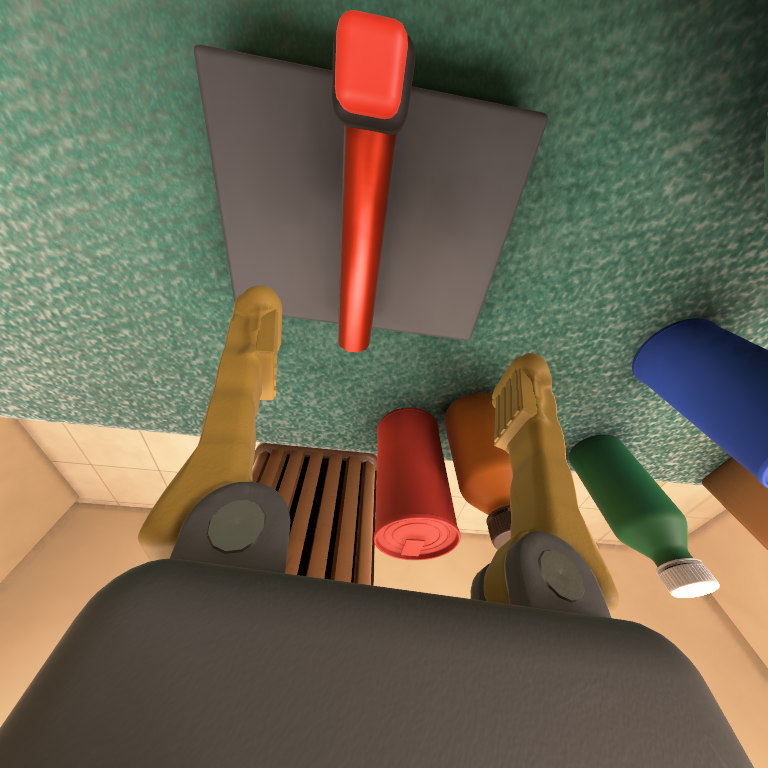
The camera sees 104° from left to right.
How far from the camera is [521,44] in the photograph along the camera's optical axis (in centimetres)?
14.4

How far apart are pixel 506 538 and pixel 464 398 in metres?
0.116

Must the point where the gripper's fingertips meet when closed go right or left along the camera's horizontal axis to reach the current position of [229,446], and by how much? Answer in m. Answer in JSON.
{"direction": "left", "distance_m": 0.041}

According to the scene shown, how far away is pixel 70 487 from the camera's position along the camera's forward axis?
1.564m

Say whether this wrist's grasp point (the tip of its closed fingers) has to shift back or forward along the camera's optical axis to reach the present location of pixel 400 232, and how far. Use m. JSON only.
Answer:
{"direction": "forward", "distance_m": 0.031}

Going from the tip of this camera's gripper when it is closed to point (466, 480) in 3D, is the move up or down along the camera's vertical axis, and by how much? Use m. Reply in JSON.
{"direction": "down", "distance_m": 0.087}

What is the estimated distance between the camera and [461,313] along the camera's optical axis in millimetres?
194

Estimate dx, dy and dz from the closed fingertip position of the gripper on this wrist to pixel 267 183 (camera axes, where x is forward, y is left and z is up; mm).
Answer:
(18, 66, 87)

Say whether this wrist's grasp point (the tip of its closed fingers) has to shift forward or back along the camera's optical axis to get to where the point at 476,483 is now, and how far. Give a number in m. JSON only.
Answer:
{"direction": "forward", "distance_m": 0.076}

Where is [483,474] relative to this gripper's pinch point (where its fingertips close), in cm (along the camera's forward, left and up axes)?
(7.3, -6.4, -8.0)

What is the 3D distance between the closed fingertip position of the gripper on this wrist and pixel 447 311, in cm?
7.5

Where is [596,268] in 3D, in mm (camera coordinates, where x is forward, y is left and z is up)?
(206, -147, 80)

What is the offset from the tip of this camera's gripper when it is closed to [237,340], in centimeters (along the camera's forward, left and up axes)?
(-3.8, 5.4, -0.2)

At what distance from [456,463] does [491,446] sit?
3.3 centimetres

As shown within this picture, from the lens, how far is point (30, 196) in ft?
0.598

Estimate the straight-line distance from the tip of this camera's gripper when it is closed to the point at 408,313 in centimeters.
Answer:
6.7

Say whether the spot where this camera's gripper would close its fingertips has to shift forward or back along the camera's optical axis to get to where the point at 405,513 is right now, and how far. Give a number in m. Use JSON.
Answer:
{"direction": "forward", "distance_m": 0.063}

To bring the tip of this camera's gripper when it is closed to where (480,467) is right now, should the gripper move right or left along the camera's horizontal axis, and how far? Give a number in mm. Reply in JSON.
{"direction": "right", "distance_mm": 62}

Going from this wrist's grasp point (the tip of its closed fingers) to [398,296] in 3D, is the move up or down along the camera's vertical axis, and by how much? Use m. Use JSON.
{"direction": "up", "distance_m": 0.039}

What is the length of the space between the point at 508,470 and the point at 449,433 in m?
0.066
